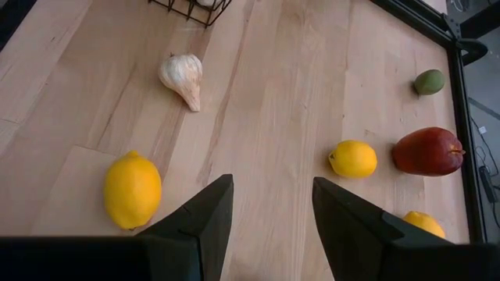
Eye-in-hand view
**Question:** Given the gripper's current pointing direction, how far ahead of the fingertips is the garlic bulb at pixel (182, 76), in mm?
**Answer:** 186 mm

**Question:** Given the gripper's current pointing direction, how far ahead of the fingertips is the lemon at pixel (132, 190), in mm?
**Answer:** 92 mm

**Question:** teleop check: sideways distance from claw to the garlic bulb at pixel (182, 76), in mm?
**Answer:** left 86 mm

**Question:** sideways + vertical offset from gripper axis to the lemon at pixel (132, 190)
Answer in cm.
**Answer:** left 11.3 cm; down 5.9 cm

